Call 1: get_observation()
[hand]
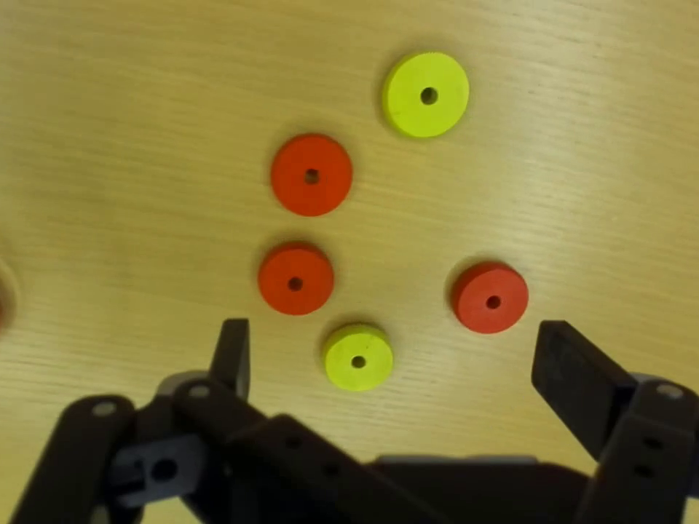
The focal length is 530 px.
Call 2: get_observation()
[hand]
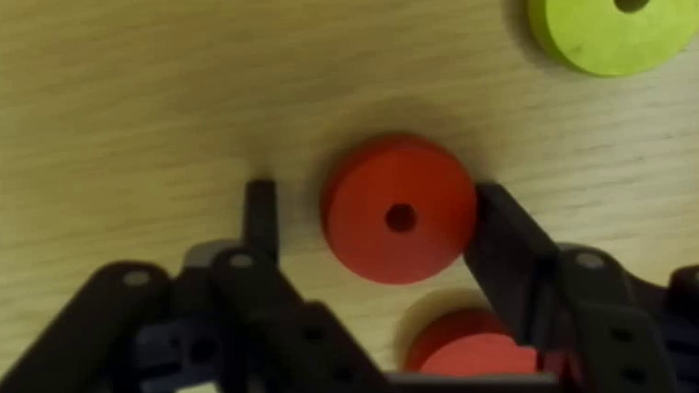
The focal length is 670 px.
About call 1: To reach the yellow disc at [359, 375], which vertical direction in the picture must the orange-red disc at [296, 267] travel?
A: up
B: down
B: down

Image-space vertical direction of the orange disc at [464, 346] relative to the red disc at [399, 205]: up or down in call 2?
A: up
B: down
B: down

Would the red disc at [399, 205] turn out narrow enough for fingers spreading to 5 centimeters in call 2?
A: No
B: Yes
B: Yes

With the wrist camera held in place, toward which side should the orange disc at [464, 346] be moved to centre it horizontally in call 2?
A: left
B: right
A: left

